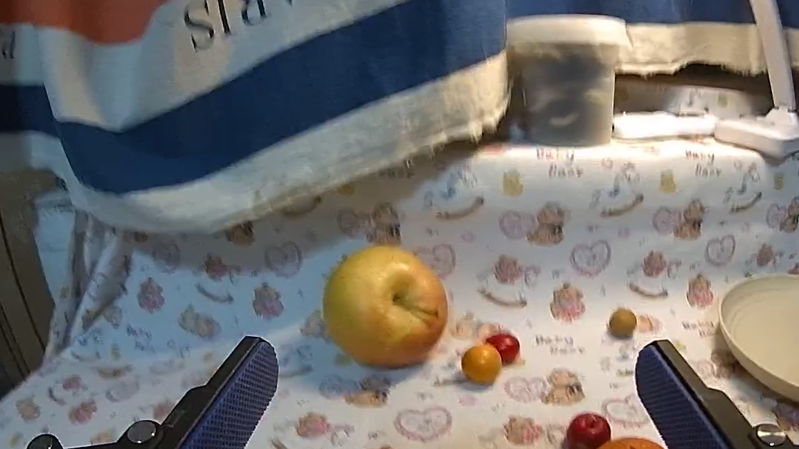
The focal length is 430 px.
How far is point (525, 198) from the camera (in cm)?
33.2
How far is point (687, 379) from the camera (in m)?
0.08
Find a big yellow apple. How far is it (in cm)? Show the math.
Pixel: (385, 306)
Opposite edges: (322, 306), (447, 306)
Size in the image = 447 - 322 = 125 px
Physical size: about 8.8 cm
Depth = focal length * physical size / size in the image = 430 * 8.8 / 125 = 30.3 cm
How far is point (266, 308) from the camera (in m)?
0.35
